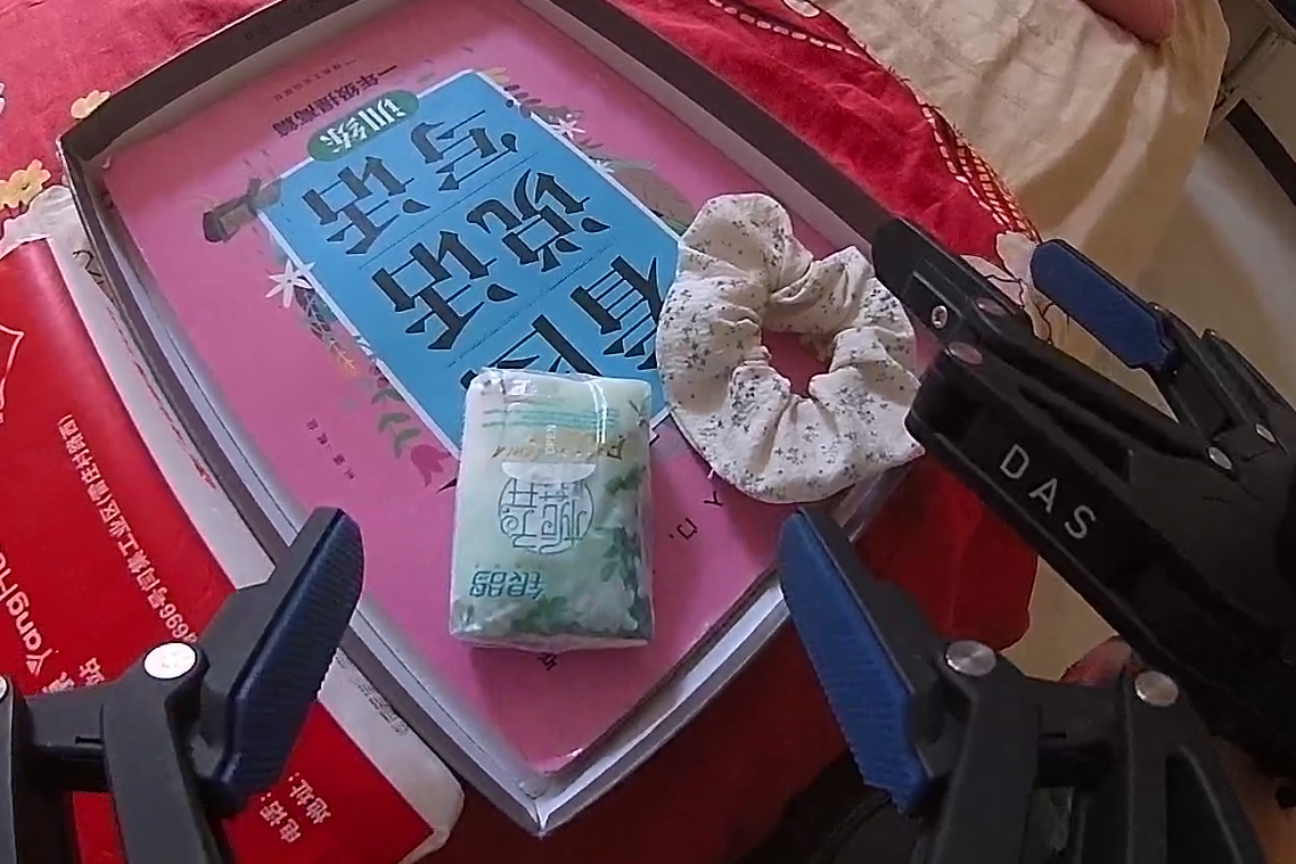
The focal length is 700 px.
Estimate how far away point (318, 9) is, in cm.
28.0
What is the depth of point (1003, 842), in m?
0.044
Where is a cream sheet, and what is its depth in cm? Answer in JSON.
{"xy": [1092, 120], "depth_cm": 33.6}
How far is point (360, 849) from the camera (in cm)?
9.3
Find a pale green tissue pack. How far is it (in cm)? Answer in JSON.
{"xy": [555, 469], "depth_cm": 17.8}
